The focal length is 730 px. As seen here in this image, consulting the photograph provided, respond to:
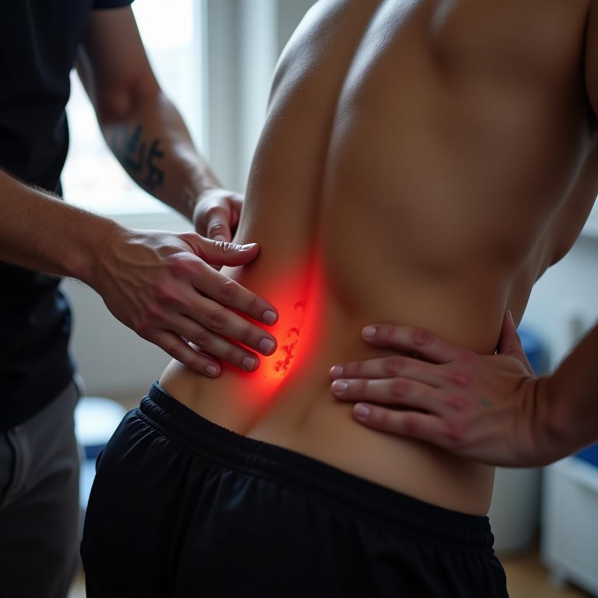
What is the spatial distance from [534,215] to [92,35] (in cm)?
102

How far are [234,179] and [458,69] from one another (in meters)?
2.58

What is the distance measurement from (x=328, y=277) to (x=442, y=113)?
0.22 meters

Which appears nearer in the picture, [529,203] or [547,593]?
[529,203]

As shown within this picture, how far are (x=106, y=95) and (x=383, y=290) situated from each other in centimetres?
97

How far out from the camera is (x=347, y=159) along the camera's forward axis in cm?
83

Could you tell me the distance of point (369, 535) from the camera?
72cm

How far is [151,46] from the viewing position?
3150 millimetres

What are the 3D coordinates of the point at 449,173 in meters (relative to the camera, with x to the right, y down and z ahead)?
(0.16, -0.13, 0.77)

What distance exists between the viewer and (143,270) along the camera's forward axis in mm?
905

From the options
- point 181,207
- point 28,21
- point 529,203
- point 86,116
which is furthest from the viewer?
point 86,116

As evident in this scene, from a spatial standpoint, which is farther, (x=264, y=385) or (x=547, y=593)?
(x=547, y=593)

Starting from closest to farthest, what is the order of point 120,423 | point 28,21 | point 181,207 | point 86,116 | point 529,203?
point 529,203, point 120,423, point 28,21, point 181,207, point 86,116

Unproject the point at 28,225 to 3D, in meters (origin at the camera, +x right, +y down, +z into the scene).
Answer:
(-0.35, -0.10, 0.96)

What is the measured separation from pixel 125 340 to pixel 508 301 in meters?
2.41

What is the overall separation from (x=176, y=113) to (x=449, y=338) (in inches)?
36.7

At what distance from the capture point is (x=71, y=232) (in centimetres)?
95

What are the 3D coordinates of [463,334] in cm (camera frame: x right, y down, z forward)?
(18, 4, 82)

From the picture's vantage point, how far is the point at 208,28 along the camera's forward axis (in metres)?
3.07

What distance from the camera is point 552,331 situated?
7.47ft

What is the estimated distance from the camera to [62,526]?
142 centimetres

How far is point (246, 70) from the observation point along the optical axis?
303cm

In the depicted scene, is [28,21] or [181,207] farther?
[181,207]
